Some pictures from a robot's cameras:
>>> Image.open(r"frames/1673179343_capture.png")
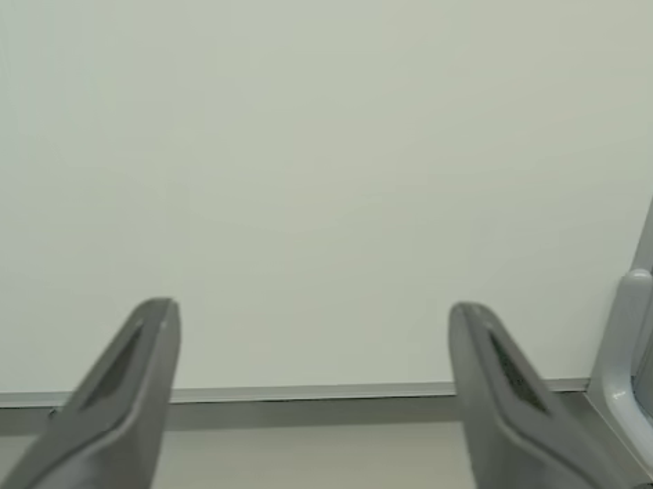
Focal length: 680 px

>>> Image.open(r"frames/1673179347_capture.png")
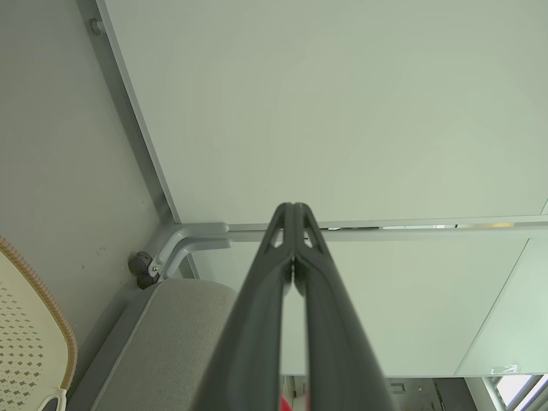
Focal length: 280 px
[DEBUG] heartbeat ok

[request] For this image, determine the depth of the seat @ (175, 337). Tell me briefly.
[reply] 63.4 centimetres.
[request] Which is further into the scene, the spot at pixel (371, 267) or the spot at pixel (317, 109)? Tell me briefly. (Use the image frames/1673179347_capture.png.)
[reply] The spot at pixel (371, 267) sits farther back.
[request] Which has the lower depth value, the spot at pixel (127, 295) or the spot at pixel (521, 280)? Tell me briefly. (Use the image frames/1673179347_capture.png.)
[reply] the spot at pixel (127, 295)
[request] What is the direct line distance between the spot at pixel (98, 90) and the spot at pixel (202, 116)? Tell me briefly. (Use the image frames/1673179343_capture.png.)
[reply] About 10.2 centimetres apart.
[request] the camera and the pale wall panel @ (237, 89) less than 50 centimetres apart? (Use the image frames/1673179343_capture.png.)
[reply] No
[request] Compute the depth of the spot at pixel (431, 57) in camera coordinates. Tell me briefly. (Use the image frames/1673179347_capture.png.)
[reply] Around 64.7 centimetres.
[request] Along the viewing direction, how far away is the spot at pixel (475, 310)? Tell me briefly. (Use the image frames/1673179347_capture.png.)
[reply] Roughly 105.6 centimetres.
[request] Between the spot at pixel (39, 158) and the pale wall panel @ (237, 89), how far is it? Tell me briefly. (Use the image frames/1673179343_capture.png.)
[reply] Somewhere around 21.1 centimetres.
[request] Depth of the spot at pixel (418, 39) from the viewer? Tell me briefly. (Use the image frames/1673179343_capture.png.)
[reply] I'd estimate 69.9 centimetres.
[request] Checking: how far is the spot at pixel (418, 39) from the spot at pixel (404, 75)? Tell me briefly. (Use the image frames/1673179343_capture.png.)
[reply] About 3.5 centimetres apart.
